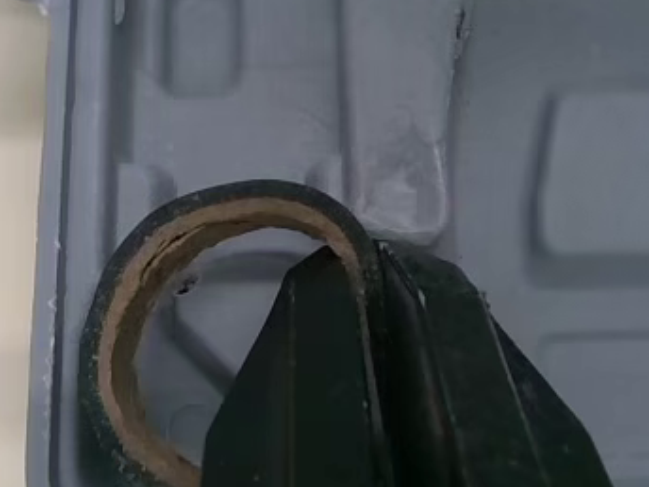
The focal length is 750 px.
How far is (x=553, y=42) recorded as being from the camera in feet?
0.40

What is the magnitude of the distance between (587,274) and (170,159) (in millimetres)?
66

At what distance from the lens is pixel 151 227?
96 millimetres

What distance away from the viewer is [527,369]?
7.1 centimetres

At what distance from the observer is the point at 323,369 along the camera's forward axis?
68 mm

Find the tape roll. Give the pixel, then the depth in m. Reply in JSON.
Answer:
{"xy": [114, 346], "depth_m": 0.092}

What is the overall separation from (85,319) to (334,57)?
0.180 feet

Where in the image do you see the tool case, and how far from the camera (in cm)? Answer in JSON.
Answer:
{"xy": [597, 184], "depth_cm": 11.5}

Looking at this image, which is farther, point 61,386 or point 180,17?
point 180,17

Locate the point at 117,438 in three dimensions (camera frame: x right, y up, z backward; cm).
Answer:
(-2.5, -2.4, -9.2)

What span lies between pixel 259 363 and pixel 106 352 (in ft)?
0.09

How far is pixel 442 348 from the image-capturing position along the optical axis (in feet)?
0.23

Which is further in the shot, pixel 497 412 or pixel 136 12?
pixel 136 12

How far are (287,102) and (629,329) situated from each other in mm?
63

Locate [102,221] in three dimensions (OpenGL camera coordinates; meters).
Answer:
(-0.032, 0.003, -0.106)

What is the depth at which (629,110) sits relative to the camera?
0.385 feet

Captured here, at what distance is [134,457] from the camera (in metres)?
0.09

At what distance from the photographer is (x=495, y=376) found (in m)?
0.07

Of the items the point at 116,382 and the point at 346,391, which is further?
the point at 116,382
